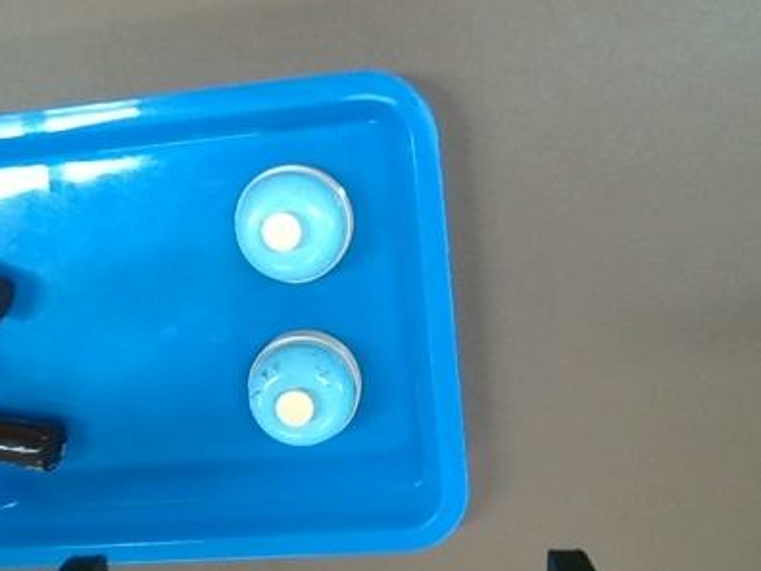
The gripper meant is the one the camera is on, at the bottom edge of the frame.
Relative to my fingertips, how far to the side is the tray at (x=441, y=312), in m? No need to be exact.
0.05 to the right

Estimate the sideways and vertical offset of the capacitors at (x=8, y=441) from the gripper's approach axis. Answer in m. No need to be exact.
0.20 to the left, 0.05 down

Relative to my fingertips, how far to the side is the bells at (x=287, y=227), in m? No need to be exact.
0.03 to the left

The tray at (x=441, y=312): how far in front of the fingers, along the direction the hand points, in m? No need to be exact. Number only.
0.23

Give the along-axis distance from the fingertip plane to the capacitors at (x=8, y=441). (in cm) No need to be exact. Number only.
26

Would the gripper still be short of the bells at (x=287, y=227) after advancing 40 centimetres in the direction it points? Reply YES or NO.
NO

